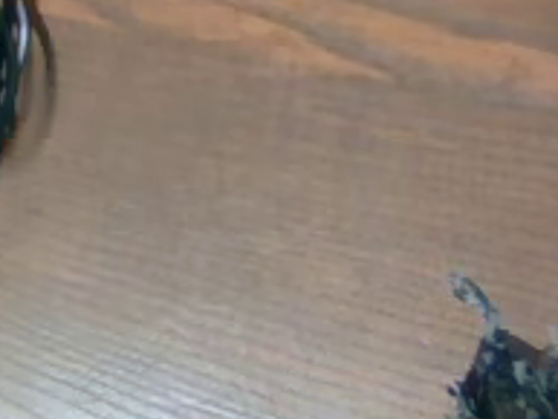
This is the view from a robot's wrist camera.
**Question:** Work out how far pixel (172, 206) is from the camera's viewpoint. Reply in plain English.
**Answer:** It's about 0.345m away.

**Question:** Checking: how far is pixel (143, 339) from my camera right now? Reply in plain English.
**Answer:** The depth is 0.340m.

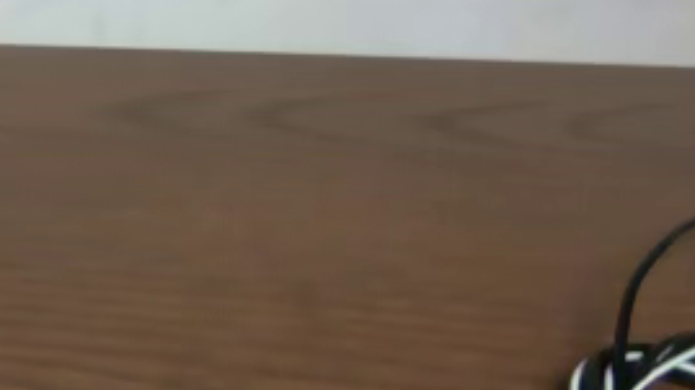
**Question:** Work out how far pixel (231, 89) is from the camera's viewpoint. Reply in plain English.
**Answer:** It's about 0.560m away.

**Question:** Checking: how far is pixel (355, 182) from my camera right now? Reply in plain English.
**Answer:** The depth is 0.480m.

